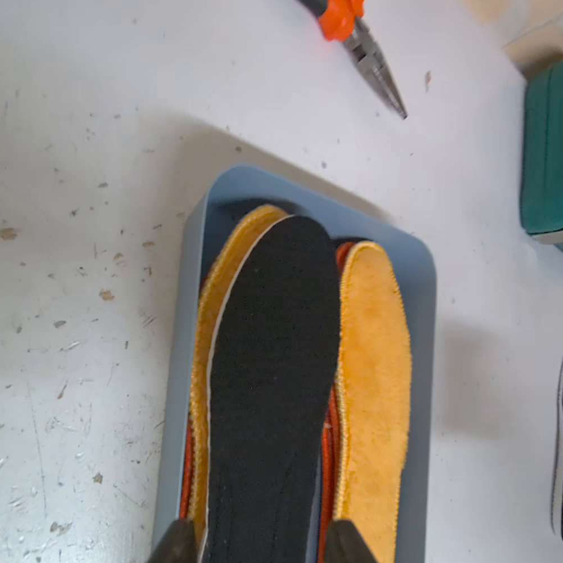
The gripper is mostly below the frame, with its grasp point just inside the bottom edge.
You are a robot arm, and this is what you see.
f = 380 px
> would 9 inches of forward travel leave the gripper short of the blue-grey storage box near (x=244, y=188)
No
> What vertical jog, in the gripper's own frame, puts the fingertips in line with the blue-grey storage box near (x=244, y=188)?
2.4 inches up
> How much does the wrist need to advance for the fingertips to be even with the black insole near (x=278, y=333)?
Around 4.3 inches
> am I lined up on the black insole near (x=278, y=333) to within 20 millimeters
Yes
